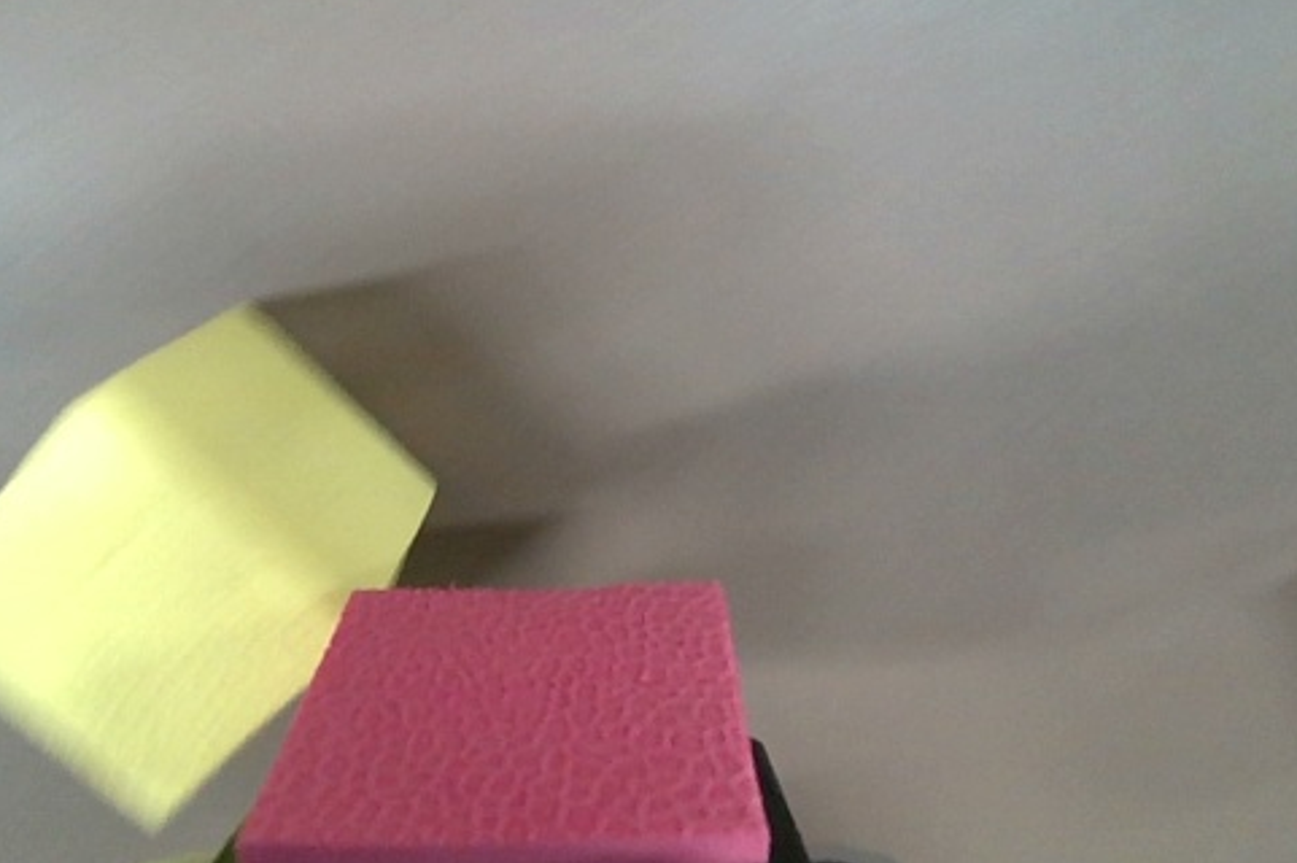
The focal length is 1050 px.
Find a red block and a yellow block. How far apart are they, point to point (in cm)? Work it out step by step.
Red block: at (502, 840), depth: about 11.7 cm
Yellow block: at (144, 597), depth: about 18.0 cm
Offset in the image plane: about 6.9 cm
Depth offset = 18.0 - 11.7 = 6.3 cm
Straight-line distance = sqrt(offset in the image plane^2 + depth offset^2) = sqrt(6.9^2 + 6.3^2) = 9.3 cm
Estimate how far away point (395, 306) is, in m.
0.223
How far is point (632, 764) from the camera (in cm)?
12.8
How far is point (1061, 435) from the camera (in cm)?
22.8
